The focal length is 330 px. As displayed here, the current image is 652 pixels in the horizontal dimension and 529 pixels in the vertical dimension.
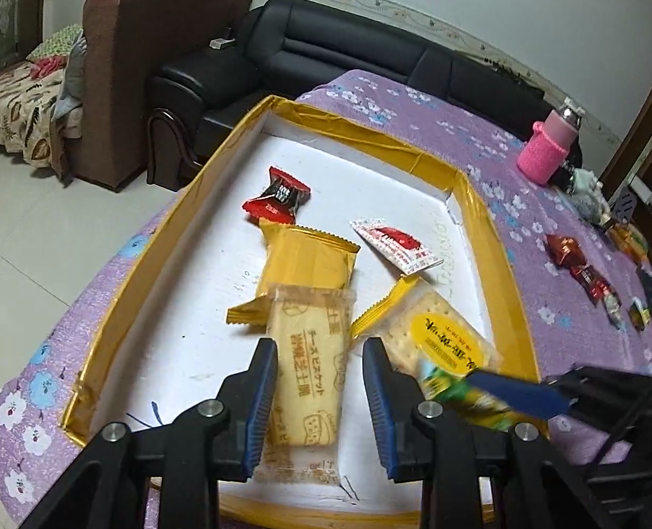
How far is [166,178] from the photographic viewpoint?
125.4cm

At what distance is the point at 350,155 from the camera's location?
31.2 centimetres

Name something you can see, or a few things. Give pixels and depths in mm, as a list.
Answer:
- tray (121, 310): 112 mm
- tablecloth (481, 146): 538 mm

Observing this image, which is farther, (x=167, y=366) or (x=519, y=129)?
(x=519, y=129)

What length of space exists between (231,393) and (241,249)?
0.408ft

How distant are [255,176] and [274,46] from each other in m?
1.365

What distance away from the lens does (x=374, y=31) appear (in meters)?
1.184

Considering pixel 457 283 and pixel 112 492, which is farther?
pixel 457 283

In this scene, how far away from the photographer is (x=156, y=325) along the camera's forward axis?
0.480 feet

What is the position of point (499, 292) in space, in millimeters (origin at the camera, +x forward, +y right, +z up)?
(224, 132, -21)

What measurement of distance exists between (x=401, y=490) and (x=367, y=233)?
0.175 meters

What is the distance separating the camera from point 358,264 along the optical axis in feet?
0.739

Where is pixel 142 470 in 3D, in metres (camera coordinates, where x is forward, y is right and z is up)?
(0.060, -0.046, -0.051)

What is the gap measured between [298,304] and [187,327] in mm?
61

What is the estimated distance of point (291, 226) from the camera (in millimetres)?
191

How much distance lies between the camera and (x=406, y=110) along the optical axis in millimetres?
530

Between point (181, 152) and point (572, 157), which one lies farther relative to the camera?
point (572, 157)

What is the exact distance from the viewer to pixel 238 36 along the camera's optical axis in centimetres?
125.5
